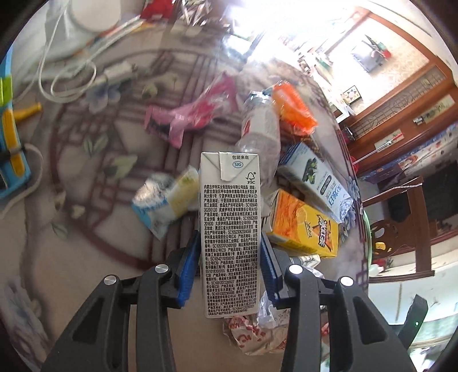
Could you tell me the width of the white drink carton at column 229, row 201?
36 millimeters

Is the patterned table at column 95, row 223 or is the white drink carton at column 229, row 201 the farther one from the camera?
The patterned table

